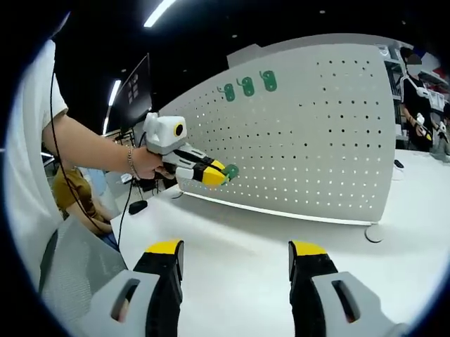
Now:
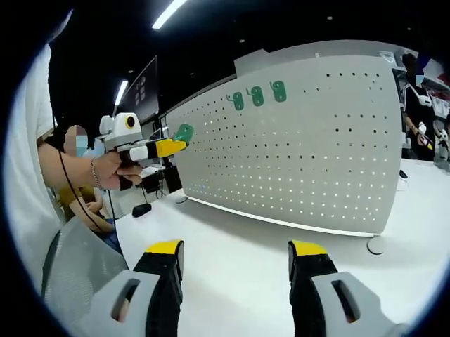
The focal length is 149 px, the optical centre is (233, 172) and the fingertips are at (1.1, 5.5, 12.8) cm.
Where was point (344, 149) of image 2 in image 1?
[337, 135]
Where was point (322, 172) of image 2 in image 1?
[315, 159]
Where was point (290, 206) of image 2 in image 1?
[285, 196]
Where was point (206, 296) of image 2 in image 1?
[206, 292]
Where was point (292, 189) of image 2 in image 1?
[286, 178]
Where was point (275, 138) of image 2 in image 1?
[267, 127]
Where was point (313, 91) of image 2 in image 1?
[303, 79]
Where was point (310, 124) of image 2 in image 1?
[301, 112]
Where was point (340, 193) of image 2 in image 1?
[335, 180]
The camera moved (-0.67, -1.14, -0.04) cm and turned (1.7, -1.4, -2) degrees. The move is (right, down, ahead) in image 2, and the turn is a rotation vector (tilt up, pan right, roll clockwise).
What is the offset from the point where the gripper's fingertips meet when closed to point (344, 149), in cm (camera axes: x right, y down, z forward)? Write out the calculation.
Same point in image 1: (337, 135)
Lens distortion: too large to triangulate
Depth ~ 21.3 cm
Right of the camera ~ 20.3 cm
Down from the camera ~ -4.2 cm
From the fingertips = (right, down, depth) - fingertips = (20.3, -4.2, 21.3) - (1.1, 5.5, 12.8) = (19.2, -9.7, 8.5) cm
Between the fingers? no
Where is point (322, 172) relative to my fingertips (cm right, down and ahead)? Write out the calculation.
Same point in image 1: (315, 159)
Lens distortion: too large to triangulate
Depth ~ 25.6 cm
Right of the camera ~ 17.5 cm
Down from the camera ~ 0.0 cm
From the fingertips = (right, down, depth) - fingertips = (17.5, 0.0, 25.6) - (1.1, 5.5, 12.8) = (16.4, -5.5, 12.8) cm
Between the fingers? no
